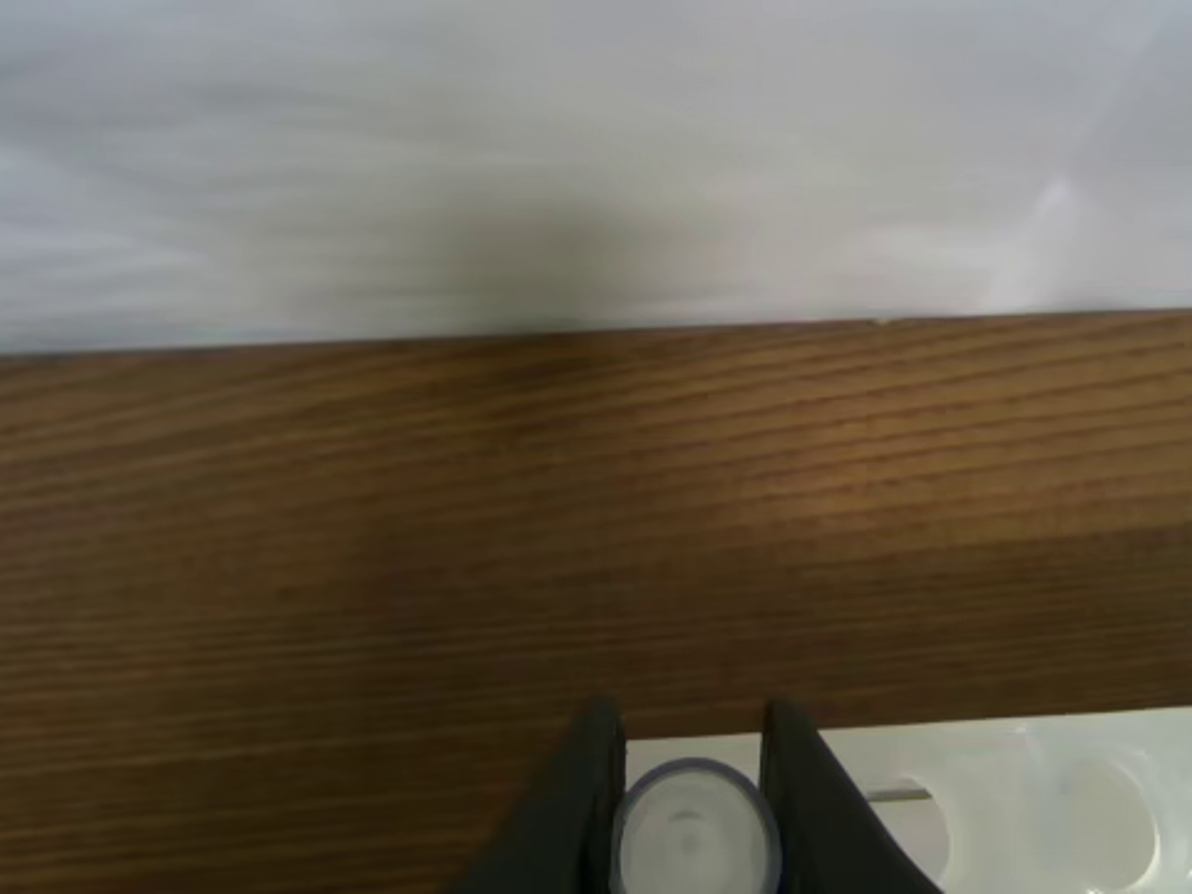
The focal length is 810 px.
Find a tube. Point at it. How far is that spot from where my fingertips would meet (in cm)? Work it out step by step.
Where the fingertips would meet: pixel (693, 746), depth ~ 9.7 cm
Tube: pixel (696, 833), depth ~ 7.6 cm
Ahead = object depth - fingertip depth = 7.6 - 9.7 = -2.1 cm
Right of the fingertips ~ 0.0 cm
Down from the fingertips ~ 0.1 cm
Straight-line distance = sqrt(ahead**2 + right**2 + down**2) = sqrt((-2.1)**2 + 0.0**2 + 0.1**2) = 2.1 cm
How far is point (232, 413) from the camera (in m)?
0.249
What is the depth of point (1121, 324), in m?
0.275
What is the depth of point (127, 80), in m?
0.182
